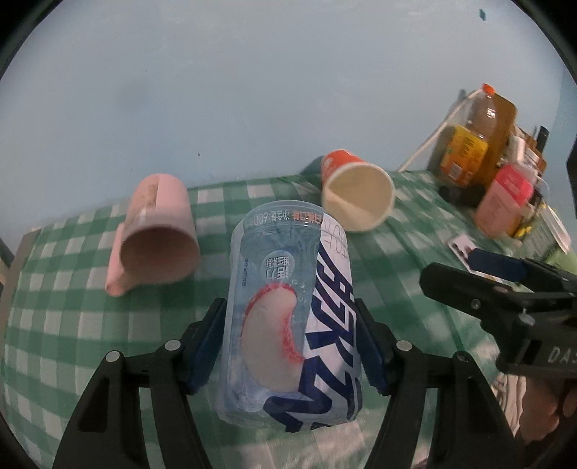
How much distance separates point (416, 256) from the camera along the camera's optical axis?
0.24m

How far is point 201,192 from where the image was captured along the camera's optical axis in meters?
0.29

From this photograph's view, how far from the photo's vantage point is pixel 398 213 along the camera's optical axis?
0.980ft

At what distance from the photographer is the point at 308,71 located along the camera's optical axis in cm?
22.3

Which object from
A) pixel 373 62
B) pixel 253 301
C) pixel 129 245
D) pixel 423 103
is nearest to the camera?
pixel 253 301

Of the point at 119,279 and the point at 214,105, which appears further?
the point at 214,105

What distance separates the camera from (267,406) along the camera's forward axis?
6.3cm

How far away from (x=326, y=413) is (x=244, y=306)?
0.177 feet

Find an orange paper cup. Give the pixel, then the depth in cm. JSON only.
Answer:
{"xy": [355, 189], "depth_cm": 28.1}

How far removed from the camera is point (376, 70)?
23.4 centimetres

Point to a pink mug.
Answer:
[156,231]

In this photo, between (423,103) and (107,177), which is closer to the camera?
(107,177)

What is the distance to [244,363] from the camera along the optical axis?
0.07 metres

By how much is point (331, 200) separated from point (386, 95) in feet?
0.67

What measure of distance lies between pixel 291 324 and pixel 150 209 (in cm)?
14.7

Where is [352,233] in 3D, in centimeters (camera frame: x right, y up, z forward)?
(7.9, 1.1, 26.1)

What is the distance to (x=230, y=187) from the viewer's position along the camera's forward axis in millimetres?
300

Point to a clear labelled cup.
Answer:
(288,318)

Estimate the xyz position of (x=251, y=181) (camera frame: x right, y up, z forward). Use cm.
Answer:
(-5.1, 8.9, 31.4)

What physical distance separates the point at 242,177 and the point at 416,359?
311 mm
